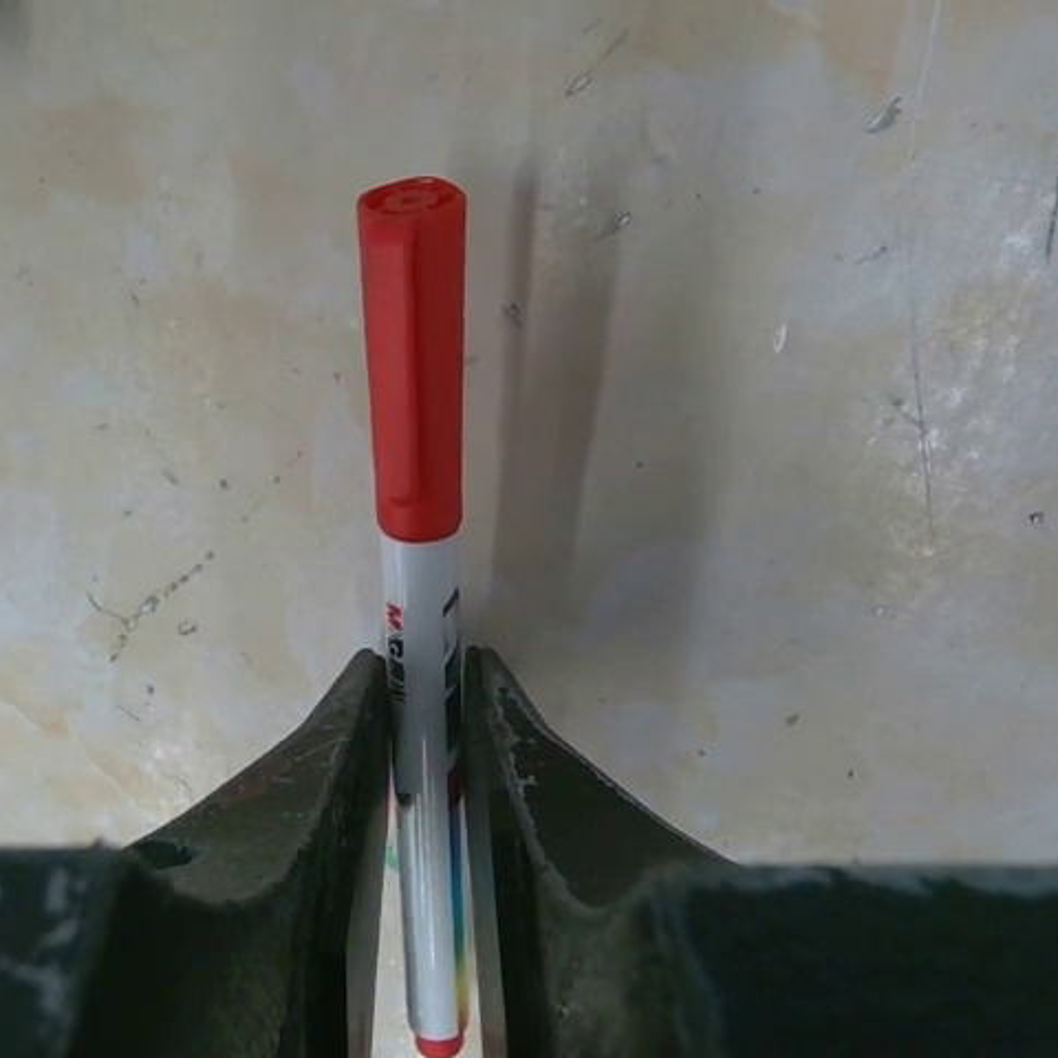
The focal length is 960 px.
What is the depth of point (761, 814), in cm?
14.8
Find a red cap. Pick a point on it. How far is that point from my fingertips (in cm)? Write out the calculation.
Where the fingertips would meet: at (431, 667), depth ≈ 14.9 cm
Red cap: at (413, 210), depth ≈ 10.3 cm
Ahead = object depth - fingertip depth = 10.3 - 14.9 = -4.6 cm
Right of the fingertips ≈ -0.1 cm
Down from the fingertips ≈ -5.6 cm
Straight-line distance = √(ahead² + right² + down²) = √((-4.6)² + (-0.1)² + (-5.6)²) = 7.2 cm
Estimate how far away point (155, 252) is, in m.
0.140
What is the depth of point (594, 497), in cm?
13.6
